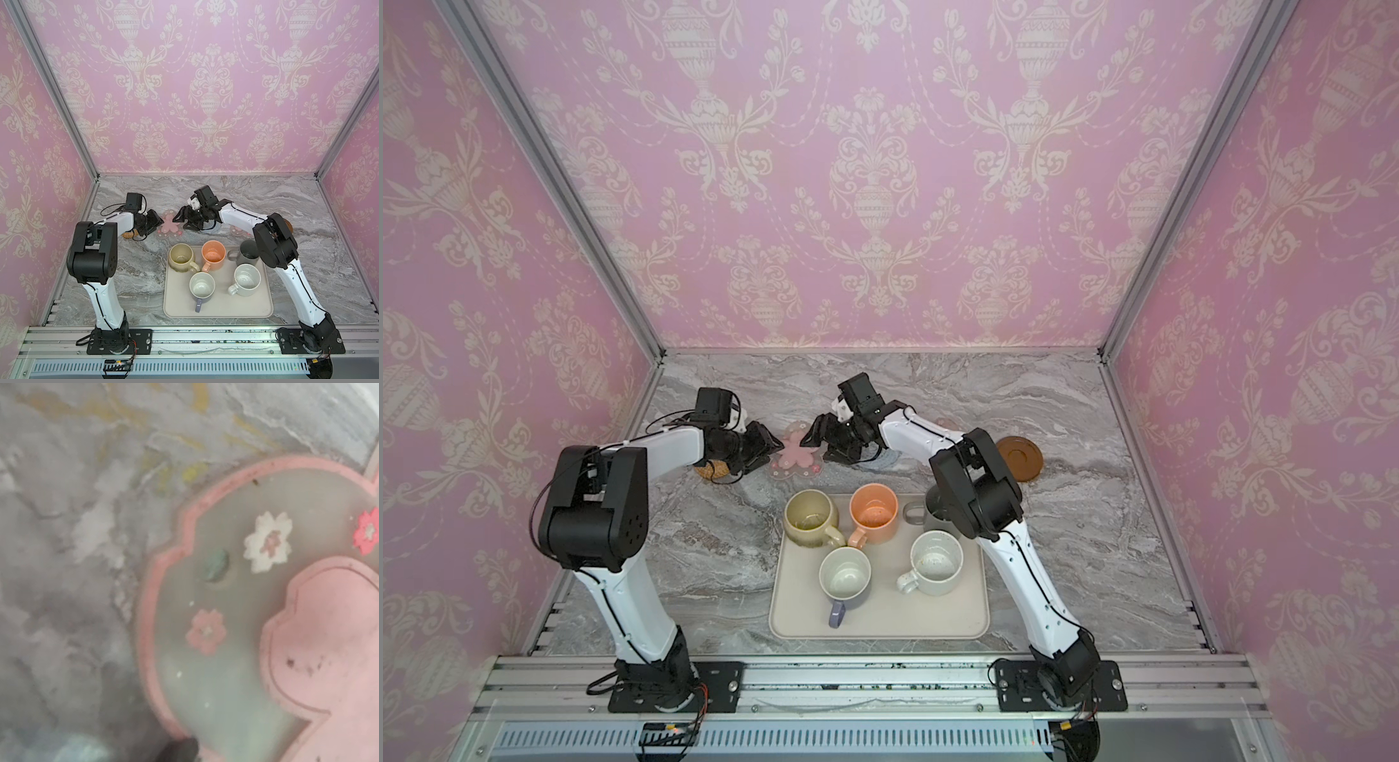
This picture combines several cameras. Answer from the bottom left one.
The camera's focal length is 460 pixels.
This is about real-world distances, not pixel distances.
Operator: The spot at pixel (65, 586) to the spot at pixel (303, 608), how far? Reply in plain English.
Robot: ~50 mm
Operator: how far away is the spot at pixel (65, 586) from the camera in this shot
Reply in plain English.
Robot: Its depth is about 86 mm.
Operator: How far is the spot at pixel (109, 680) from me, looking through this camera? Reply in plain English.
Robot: Depth: 94 mm.
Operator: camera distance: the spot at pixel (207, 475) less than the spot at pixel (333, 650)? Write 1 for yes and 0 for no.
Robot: 1
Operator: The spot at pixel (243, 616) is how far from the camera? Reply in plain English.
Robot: Estimated at 101 mm.
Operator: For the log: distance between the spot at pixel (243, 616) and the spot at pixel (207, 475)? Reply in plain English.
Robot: About 30 mm apart.
